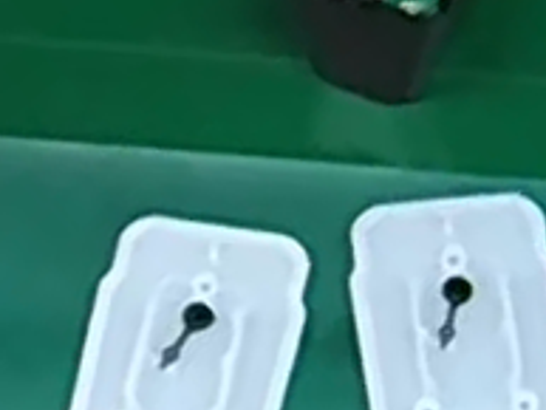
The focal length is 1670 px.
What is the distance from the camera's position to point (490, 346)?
14.17 inches

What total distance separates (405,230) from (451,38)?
0.058m

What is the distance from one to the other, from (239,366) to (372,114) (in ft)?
0.250

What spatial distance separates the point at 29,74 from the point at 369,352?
0.399 ft

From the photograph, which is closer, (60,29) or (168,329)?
(168,329)

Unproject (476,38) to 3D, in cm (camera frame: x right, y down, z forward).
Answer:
(5.0, -4.1, 40.6)

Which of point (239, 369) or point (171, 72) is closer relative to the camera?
point (239, 369)

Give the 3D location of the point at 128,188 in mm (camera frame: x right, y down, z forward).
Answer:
(-33, -4, 385)

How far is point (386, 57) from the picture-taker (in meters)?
0.406

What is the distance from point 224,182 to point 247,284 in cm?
2.8

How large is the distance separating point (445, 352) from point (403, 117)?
2.57 inches

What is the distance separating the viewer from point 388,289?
0.368 meters

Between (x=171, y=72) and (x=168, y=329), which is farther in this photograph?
(x=171, y=72)

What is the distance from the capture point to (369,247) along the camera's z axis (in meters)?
0.374

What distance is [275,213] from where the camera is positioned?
380 mm

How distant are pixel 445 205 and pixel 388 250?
0.058 feet

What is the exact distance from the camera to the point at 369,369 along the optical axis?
35.9 cm

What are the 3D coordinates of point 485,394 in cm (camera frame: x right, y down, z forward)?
(4.5, 4.0, 35.4)

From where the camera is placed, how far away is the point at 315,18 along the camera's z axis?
0.414 meters

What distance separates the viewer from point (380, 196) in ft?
1.253

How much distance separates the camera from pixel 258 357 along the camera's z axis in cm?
36.1
